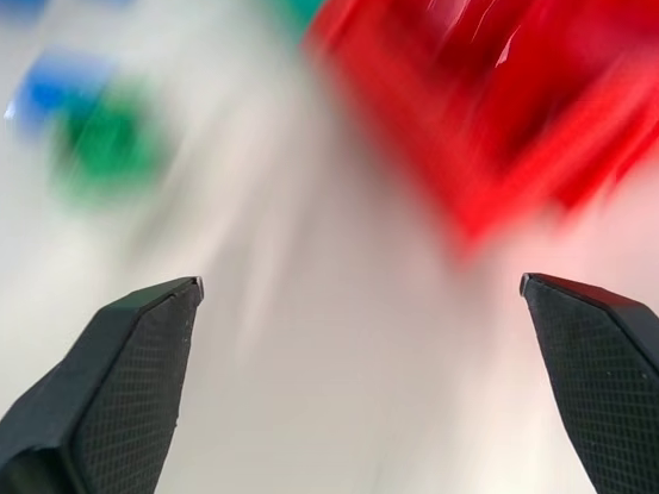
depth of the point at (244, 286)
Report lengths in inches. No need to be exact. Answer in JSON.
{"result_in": 7}

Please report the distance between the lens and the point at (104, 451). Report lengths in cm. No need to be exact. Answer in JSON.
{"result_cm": 6}

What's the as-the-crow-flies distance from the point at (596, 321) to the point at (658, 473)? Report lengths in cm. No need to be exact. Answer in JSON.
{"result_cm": 2}

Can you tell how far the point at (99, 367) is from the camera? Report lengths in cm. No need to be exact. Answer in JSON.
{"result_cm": 6}

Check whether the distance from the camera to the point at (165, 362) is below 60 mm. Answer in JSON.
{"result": false}

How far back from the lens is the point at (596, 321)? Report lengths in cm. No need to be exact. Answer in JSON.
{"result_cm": 7}

